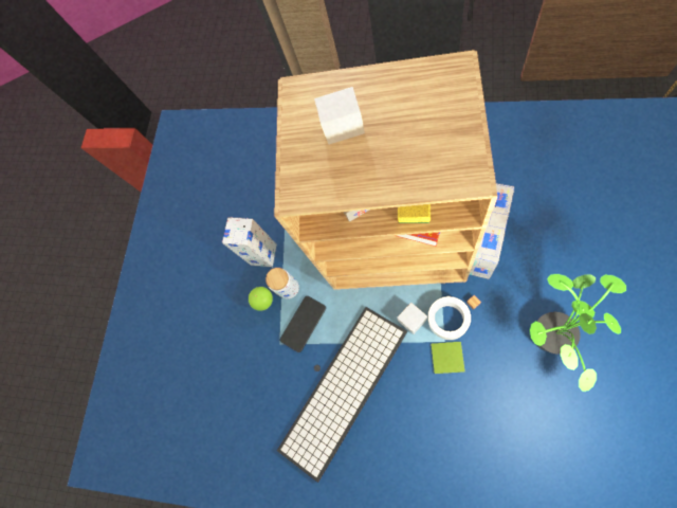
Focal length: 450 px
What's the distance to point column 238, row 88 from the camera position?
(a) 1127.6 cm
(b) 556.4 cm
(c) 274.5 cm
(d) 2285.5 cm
c
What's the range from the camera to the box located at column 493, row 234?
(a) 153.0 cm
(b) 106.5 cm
b
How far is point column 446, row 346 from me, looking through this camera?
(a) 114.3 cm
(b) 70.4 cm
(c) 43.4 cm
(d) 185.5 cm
a
